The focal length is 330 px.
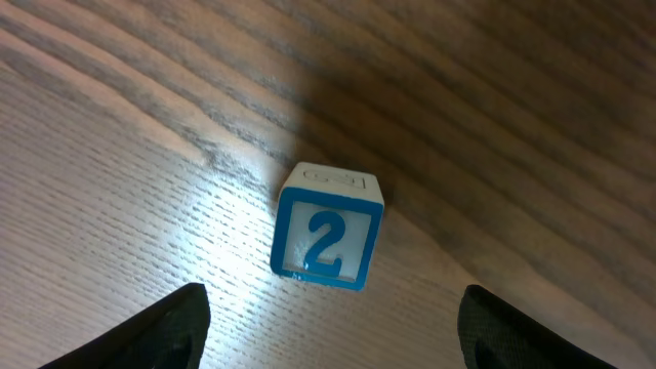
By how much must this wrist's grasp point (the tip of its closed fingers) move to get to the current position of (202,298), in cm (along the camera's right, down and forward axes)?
(-3.6, -0.1, 0.1)

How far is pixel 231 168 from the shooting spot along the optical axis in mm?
124

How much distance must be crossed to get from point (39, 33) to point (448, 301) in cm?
18.1

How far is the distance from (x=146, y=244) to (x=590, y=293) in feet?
0.59

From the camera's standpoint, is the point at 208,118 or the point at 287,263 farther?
the point at 208,118

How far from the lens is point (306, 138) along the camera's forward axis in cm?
12.0

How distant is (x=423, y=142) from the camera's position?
11.8cm

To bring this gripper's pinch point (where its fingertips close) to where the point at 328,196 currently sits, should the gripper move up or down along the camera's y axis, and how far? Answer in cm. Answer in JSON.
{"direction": "up", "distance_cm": 3.1}

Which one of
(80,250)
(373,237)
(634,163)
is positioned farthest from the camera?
(80,250)

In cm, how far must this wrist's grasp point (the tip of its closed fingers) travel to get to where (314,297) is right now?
4.6

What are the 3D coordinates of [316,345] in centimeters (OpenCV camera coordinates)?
(-0.6, 7.1, 14.6)

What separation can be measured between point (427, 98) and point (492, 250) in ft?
0.21

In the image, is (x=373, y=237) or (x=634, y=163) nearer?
(x=373, y=237)

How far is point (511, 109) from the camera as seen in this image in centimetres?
11.4

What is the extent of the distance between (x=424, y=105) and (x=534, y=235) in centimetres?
6.6

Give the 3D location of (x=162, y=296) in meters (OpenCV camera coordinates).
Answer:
(-0.072, 0.048, 0.142)

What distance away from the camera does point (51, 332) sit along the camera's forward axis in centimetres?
15.0

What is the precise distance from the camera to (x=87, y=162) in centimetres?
12.7

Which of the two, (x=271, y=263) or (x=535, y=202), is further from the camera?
(x=535, y=202)

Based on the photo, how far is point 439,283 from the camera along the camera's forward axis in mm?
134

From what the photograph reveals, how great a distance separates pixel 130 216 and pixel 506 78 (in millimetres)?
149

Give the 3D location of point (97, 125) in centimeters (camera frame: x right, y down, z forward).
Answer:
(-8.6, -2.2, 12.2)

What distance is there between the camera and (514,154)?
11.8cm

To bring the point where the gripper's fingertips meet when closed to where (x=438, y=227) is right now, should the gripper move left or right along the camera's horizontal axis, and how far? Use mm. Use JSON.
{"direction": "right", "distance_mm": 42}

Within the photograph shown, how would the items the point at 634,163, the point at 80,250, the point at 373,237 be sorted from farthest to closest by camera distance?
1. the point at 80,250
2. the point at 634,163
3. the point at 373,237

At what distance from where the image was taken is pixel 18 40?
115mm

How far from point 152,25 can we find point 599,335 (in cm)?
21.0
